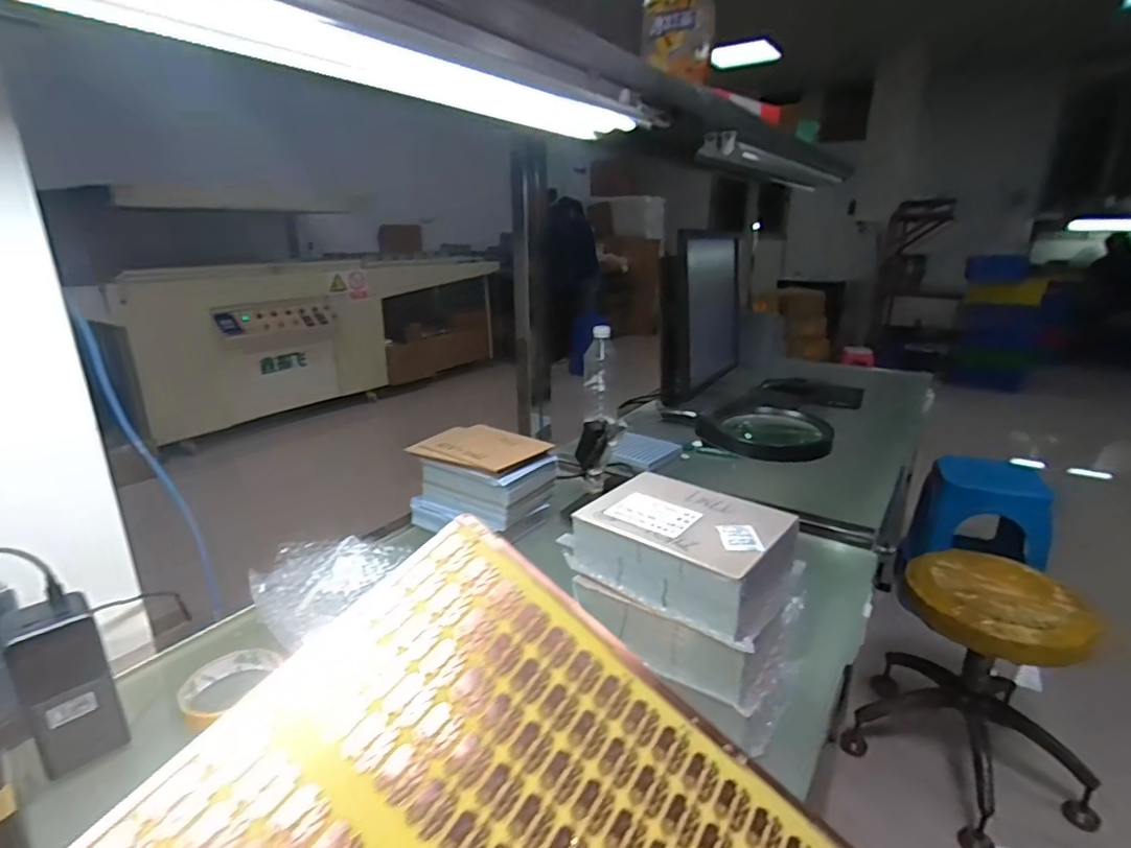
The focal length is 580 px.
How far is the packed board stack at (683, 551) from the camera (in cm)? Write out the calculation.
Opposite edges: (572, 518), (785, 584)
True span: about 19.3 cm
Span in pixels = sqrt((785 - 572)^2 + (584 - 518)^2) = 223 px
Depth = focal length * true span / span in pixels = 580 * 19.3 / 223 = 50.2 cm
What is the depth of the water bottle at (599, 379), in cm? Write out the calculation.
Opposite edges: (599, 324), (599, 420)
True span: about 19.3 cm
Span in pixels = 420 - 324 = 96 px
Depth = focal length * true span / span in pixels = 580 * 19.3 / 96 = 116.6 cm
